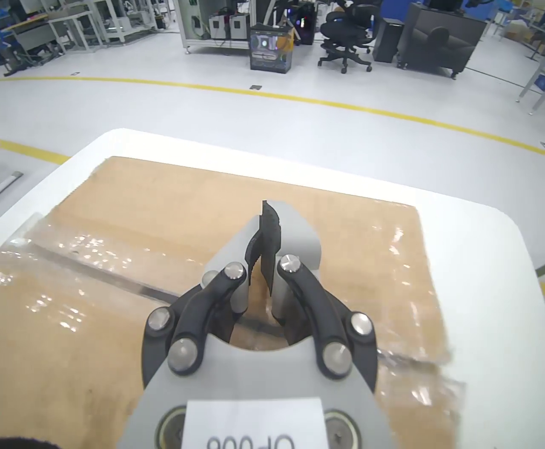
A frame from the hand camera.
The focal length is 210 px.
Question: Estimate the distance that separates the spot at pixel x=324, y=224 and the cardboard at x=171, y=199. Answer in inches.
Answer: around 5.4 inches

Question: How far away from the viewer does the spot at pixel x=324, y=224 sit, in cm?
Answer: around 16.3 centimeters

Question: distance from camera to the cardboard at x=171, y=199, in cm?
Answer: around 18.5 centimeters

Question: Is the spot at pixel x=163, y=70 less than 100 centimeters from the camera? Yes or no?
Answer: no

